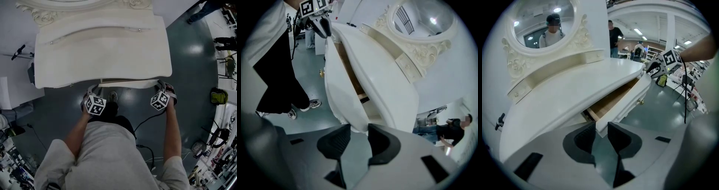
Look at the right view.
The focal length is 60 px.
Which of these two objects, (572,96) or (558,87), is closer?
(572,96)

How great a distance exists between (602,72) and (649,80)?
220 mm

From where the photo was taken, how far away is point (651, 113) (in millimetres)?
766

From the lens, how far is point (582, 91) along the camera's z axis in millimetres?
133

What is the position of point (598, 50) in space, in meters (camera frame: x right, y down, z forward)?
(-0.022, -0.305, 0.338)

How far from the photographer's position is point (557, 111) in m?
0.092

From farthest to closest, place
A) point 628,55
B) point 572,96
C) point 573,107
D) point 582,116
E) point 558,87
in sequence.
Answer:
point 628,55, point 558,87, point 582,116, point 572,96, point 573,107

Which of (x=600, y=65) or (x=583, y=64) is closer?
(x=600, y=65)

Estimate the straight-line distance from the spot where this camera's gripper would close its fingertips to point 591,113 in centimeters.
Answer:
5.8

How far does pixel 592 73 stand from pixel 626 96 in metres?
0.153

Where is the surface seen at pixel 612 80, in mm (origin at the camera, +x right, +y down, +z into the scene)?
(32, -41, 162)

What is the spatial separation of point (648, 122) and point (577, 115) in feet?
3.455

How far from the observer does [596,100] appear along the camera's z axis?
129 millimetres

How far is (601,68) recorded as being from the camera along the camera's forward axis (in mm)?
255

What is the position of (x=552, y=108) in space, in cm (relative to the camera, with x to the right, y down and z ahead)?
(-10.7, 3.3, 9.8)

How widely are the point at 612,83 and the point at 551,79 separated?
308mm

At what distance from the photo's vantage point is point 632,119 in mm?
749

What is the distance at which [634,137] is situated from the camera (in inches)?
1.97

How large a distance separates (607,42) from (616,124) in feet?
2.600

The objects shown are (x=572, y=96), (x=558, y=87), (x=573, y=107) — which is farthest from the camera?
(x=558, y=87)

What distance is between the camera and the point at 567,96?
0.123 m

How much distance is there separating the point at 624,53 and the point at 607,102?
19.207 ft

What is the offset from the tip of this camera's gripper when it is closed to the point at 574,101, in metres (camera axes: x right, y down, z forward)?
(-0.064, -0.037, 0.000)

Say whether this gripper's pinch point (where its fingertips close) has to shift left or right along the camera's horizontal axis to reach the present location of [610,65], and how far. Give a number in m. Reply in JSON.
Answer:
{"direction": "right", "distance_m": 0.042}

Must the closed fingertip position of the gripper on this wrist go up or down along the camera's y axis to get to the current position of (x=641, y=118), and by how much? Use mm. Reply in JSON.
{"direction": "down", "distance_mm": 349}

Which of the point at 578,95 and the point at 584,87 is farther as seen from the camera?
the point at 584,87

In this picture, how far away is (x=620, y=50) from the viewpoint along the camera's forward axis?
4.249m
